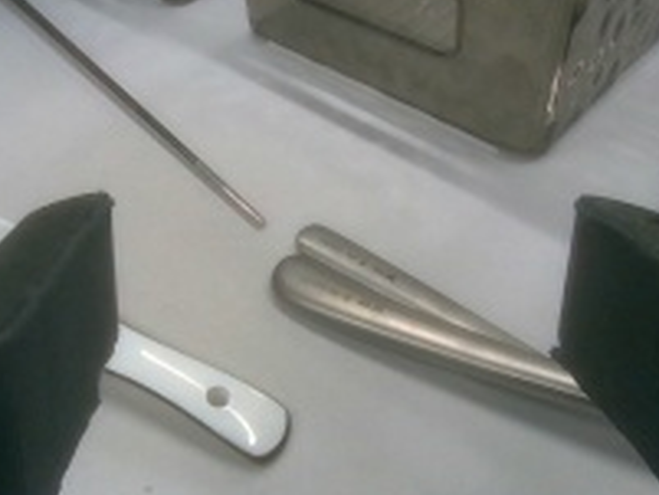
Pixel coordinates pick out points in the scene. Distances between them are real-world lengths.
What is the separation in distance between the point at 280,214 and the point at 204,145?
0.162 ft

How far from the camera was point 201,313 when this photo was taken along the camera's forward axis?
0.223m

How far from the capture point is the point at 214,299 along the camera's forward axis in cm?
22.7

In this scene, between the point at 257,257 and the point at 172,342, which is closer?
the point at 172,342

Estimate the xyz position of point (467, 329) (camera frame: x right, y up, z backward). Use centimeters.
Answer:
(3.9, -2.3, -21.3)

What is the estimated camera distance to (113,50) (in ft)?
1.062

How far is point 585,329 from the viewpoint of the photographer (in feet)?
0.324

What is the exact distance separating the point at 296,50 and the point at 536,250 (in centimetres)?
14.2

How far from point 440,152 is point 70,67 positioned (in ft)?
0.576

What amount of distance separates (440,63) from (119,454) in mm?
168

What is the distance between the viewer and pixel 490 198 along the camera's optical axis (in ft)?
0.821

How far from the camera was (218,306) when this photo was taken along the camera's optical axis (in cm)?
22.5

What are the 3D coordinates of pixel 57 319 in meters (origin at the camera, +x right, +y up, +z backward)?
(-0.029, -0.008, -0.074)

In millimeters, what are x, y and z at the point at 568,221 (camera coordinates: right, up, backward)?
(78, 9, -242)

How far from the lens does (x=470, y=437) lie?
194 mm

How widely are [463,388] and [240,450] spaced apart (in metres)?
0.063

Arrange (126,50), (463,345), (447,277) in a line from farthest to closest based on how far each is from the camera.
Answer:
1. (126,50)
2. (447,277)
3. (463,345)

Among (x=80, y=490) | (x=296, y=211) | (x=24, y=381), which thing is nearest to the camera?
(x=24, y=381)

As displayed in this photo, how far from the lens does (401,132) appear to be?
276 mm

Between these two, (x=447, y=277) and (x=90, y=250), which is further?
(x=447, y=277)

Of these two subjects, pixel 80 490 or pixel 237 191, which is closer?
pixel 80 490

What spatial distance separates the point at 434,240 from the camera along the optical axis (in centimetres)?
23.9

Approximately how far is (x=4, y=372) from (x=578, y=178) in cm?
22.7
